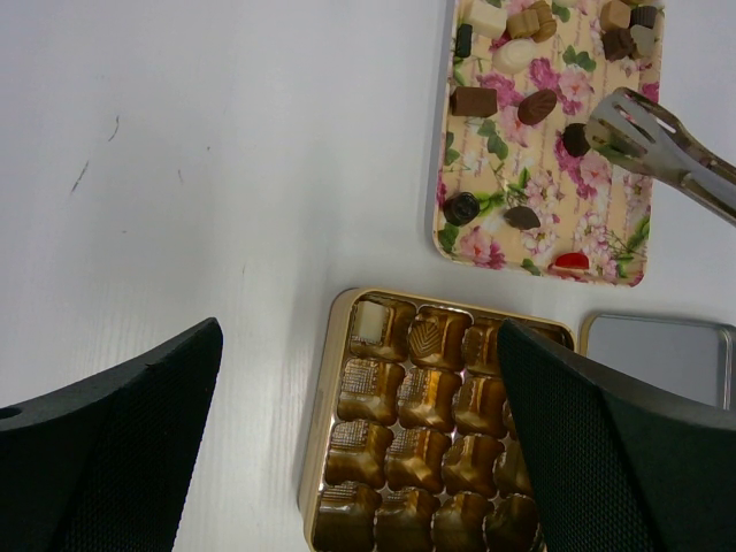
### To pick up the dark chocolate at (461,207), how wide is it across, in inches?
1.2 in.

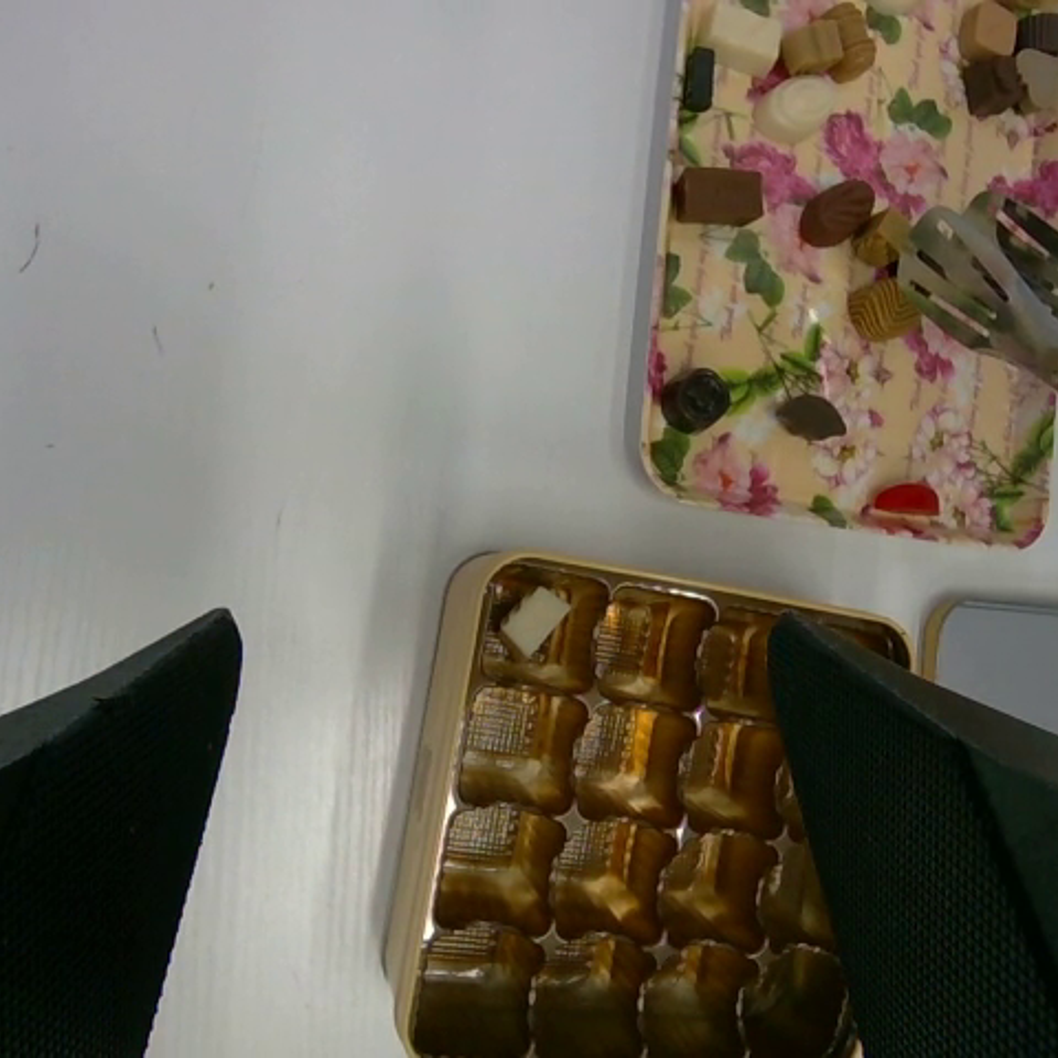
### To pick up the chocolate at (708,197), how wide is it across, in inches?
0.9 in.

